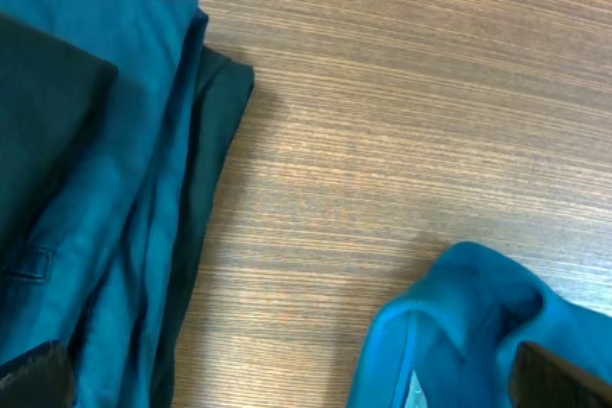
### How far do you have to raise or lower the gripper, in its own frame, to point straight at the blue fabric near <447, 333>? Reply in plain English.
In the gripper frame, the vertical correction needed to align with the blue fabric near <447, 333> is 0.105 metres down.

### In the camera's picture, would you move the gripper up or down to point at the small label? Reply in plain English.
It has to go down to point at the small label.

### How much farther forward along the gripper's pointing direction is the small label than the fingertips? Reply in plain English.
I'd say 0.120 metres.

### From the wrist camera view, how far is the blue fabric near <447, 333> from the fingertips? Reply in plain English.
That's about 0.186 metres.

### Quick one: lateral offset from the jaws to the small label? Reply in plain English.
Probably 0.073 metres to the right.

